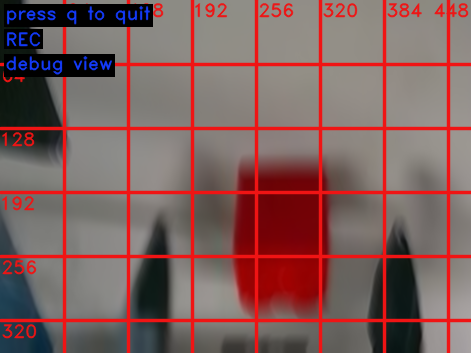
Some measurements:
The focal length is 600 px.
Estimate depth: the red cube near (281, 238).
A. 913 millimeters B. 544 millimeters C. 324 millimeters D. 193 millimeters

D

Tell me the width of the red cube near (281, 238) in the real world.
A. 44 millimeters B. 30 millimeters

B

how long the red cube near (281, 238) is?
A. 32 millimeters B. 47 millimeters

B

